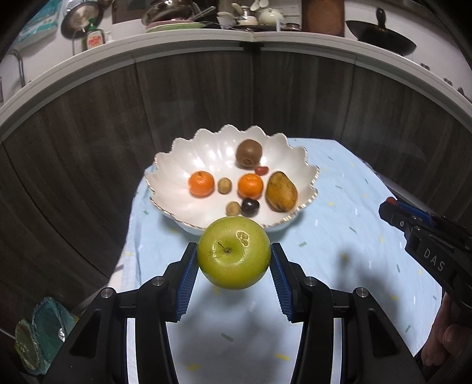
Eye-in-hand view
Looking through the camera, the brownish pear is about 267 mm away.
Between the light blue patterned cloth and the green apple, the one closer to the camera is the green apple.
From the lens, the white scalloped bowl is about 335 mm away.
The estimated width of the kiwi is 51 mm.
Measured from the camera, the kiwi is 346 mm away.
